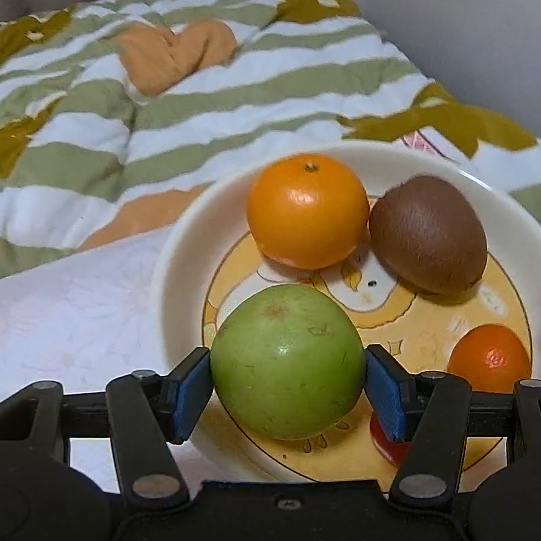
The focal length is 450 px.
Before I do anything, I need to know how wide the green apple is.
0.048 m

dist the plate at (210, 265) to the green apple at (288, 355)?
0.101 m

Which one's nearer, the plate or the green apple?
The green apple

